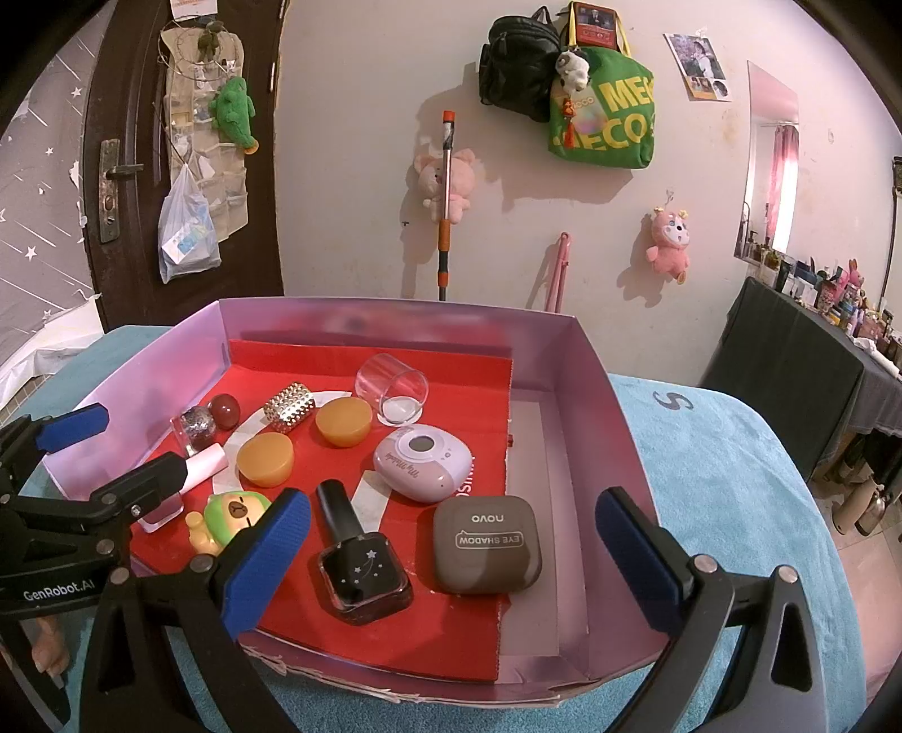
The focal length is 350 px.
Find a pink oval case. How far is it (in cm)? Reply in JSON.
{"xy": [423, 462], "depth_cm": 17.3}
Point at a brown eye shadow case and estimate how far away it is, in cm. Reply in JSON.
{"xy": [487, 543], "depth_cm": 13.9}
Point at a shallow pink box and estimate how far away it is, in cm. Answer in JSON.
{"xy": [586, 405], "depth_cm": 19.3}
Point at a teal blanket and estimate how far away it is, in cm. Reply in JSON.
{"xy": [733, 480], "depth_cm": 18.9}
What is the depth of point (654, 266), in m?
0.92
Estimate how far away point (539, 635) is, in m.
0.12
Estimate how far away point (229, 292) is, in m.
0.95
